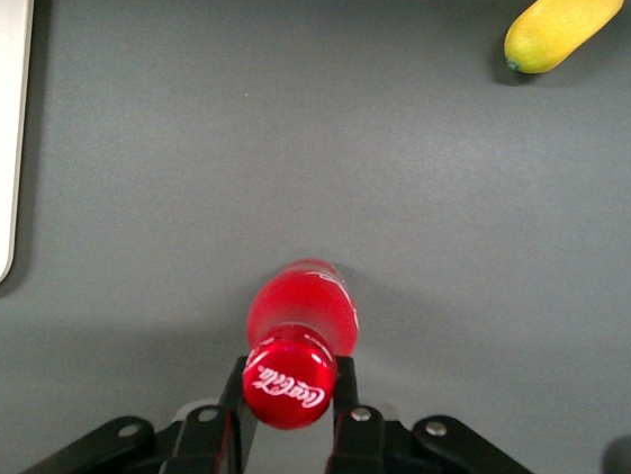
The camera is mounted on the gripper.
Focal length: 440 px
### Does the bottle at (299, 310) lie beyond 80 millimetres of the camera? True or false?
True.

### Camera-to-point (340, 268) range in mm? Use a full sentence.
Point (340, 268) appears at a camera distance of 325 millimetres.

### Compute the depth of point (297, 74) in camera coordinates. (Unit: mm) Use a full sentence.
Along the camera's viewing axis, point (297, 74) is 325 millimetres out.

